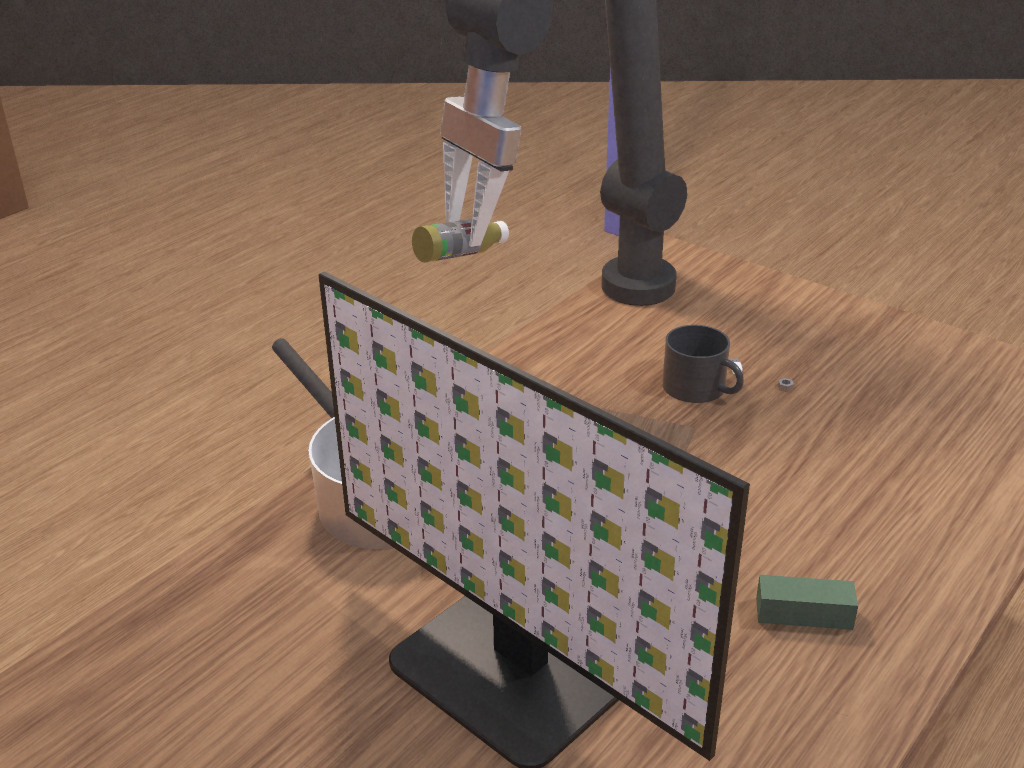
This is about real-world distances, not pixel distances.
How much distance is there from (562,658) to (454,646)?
156 mm

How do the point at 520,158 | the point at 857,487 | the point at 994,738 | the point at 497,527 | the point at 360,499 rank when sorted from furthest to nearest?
1. the point at 520,158
2. the point at 994,738
3. the point at 857,487
4. the point at 360,499
5. the point at 497,527

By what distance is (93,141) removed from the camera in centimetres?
418.1

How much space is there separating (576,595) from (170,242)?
2.72m

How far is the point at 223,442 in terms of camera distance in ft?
8.74

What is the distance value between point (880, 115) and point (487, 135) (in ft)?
10.49

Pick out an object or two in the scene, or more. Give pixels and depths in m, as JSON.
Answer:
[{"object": "bottle", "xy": [453, 240], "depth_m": 1.586}, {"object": "block", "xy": [806, 602], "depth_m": 1.276}]

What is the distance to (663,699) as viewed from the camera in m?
1.06

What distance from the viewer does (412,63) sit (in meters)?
4.62

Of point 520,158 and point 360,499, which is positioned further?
point 520,158

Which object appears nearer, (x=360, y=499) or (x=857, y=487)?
(x=360, y=499)

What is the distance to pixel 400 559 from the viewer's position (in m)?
1.39

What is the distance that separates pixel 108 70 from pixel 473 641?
13.150 feet

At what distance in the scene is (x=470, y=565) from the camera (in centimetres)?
120.0

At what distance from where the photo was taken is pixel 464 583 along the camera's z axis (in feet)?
4.01

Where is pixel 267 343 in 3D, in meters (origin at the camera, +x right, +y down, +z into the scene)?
(-0.627, -0.104, 3.021)

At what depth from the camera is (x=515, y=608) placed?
3.853ft

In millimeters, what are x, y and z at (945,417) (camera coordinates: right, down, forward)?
(597, 46, 1623)
